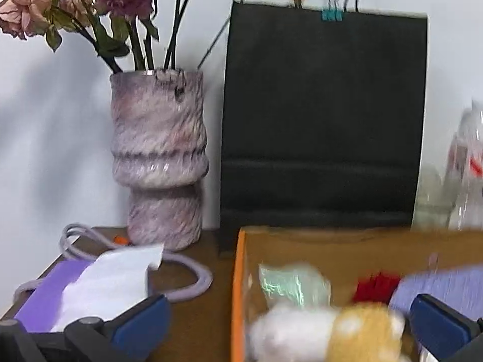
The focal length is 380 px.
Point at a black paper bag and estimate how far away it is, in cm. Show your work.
Position in the image: (324, 118)
Edge pixels: (221, 124), (422, 136)
Size in the image = √((422 - 221)² + (136 - 124)²) = 201 px
Physical size ≈ 25.1 cm
Distance = focal length · physical size / size in the image = 380 · 25.1 / 201 = 47.5 cm
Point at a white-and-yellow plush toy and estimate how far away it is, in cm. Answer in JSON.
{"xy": [328, 343], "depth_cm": 25.9}
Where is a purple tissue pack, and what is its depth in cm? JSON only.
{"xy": [86, 295], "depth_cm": 24.3}
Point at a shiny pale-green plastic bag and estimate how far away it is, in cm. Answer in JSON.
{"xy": [293, 288], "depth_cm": 32.9}
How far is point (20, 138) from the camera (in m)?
0.54
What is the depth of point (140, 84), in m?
0.41
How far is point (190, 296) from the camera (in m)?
0.39
